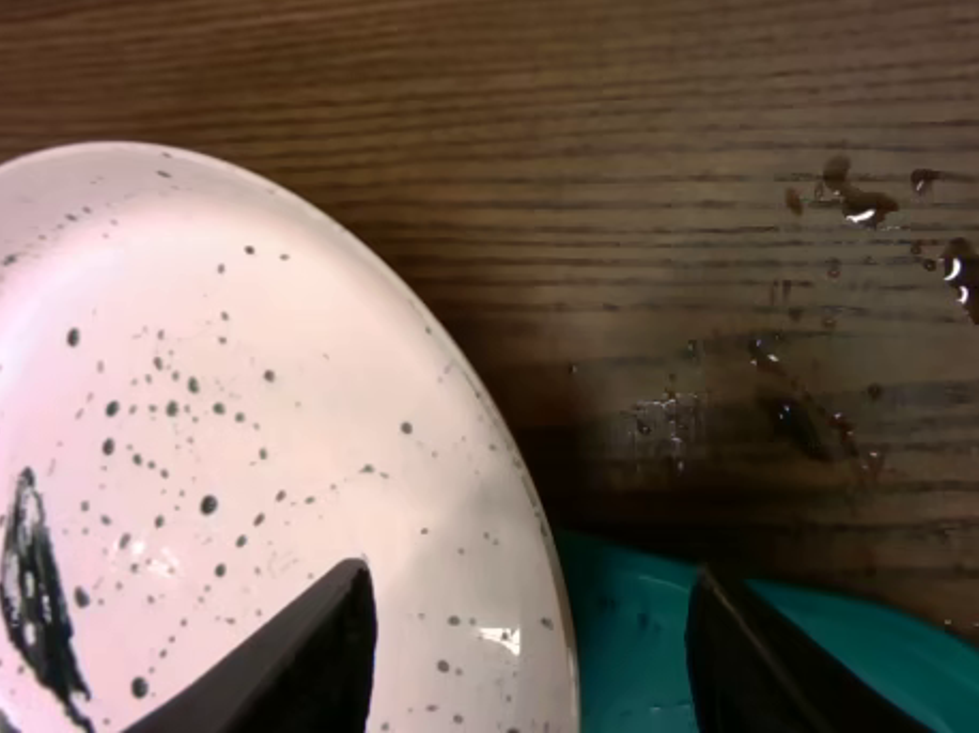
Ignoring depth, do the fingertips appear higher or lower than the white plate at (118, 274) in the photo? lower
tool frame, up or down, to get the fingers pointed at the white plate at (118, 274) up
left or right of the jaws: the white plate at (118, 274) left
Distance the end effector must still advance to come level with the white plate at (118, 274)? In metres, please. 0.078 m
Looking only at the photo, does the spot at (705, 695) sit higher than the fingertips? no
